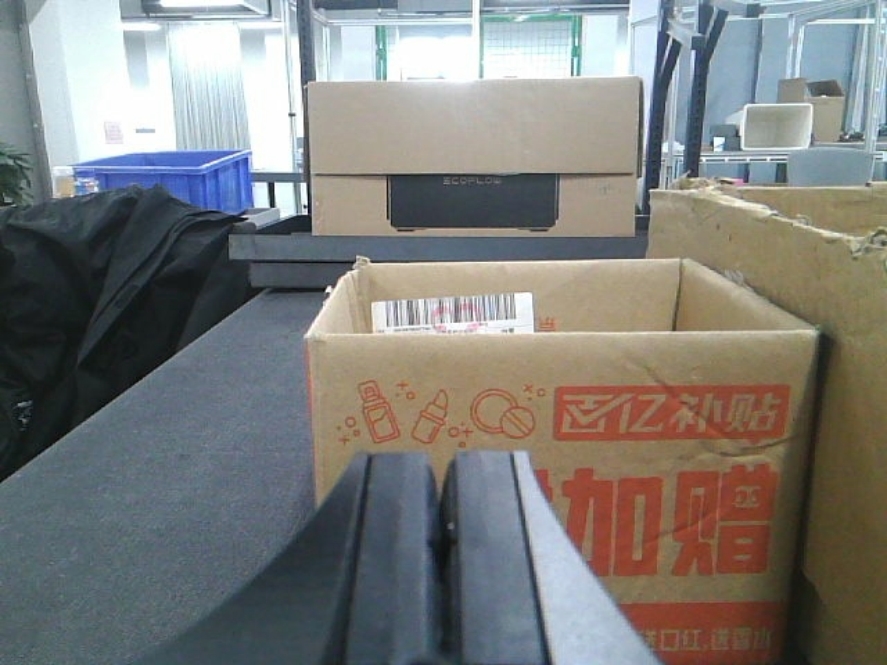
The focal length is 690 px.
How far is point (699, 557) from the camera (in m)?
0.285
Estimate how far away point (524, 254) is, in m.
0.923
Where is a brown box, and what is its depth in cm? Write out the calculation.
Position in the image: (654, 398)
Opposite edges: (313, 428), (803, 473)
Size in pixels = sqrt((803 - 313)^2 + (473 - 428)^2) = 492 px
True size ≈ 19.5 cm
Depth = focal length * true size / size in pixels = 690 * 19.5 / 492 = 27.3 cm
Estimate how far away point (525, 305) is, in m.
0.406
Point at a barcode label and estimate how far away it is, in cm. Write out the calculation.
Position in the image: (496, 312)
Opposite edges: (373, 319), (532, 312)
Size in pixels = sqrt((532 - 373)^2 + (319 - 312)^2) = 159 px
True size ≈ 9.4 cm
Depth = focal length * true size / size in pixels = 690 * 9.4 / 159 = 40.8 cm
